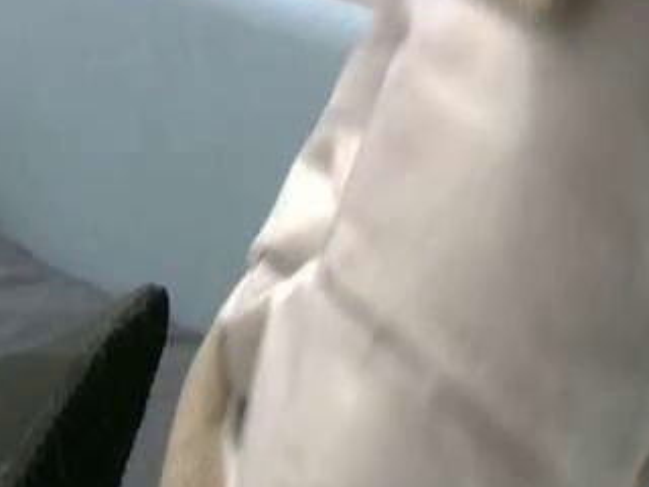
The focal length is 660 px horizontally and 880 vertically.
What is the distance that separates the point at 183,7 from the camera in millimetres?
881

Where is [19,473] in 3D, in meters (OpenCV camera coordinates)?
(-0.037, 0.021, 0.081)

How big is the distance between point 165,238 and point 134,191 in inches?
2.57

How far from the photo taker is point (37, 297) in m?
0.80

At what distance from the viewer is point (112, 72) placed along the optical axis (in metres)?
0.93

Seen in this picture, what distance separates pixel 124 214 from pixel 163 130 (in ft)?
0.35

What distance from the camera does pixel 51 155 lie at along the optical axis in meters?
0.98

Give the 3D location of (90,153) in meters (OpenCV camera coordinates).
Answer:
(-0.324, -0.092, 0.951)

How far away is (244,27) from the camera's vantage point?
2.794 feet

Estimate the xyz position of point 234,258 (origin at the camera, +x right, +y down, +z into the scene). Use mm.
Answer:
(-117, 17, 874)

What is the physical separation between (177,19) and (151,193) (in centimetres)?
17.5

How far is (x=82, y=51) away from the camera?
3.096ft

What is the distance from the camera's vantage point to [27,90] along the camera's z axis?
982 millimetres

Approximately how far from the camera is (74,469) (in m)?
0.09

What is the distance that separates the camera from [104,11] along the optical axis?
0.93 meters
